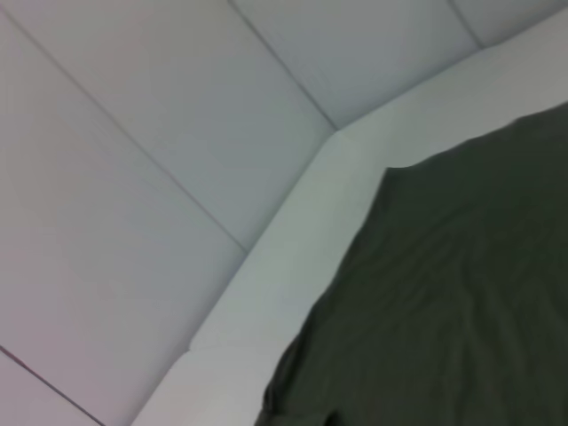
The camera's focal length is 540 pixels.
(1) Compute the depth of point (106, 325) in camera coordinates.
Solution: 854 millimeters from the camera.
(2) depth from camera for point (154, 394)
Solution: Around 843 millimeters.
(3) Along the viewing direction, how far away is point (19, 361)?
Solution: I'd estimate 773 millimeters.
